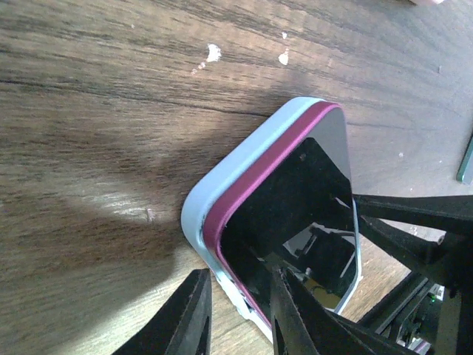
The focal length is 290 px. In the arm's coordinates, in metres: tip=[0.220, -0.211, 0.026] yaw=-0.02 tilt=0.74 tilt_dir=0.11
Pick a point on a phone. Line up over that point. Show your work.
Phone: pixel (275, 206)
Going straight down, the gripper lands at: (239, 284)
Gap right in the picture ≈ 0.016 m
Gap up in the picture ≈ 0.023 m
Picture right, in the arm's axes = (cos(yaw), sin(yaw)) = (cos(-0.02), sin(-0.02)) = (1.000, -0.020)
Picture up, in the arm's axes = (-sin(yaw), cos(yaw)) = (0.020, 1.000)
Move = gap right × picture right + gap up × picture up = 0.016 × (1.000, -0.020) + 0.023 × (0.020, 1.000) = (0.016, 0.023) m
New position = tip + move = (0.220, -0.211) + (0.016, 0.023) = (0.236, -0.188) m
Distance to move = √(0.016² + 0.023²) = 0.028 m
Lined up already (within 0.02 m)? 0.028 ≥ 0.02, so no
